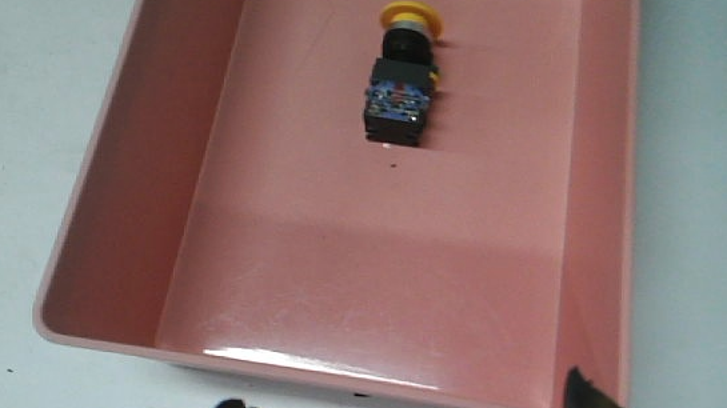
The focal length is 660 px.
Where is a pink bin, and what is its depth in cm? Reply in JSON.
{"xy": [243, 238], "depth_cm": 37.6}
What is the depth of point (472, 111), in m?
0.40
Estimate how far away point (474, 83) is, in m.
0.41
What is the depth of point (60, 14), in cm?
43.4
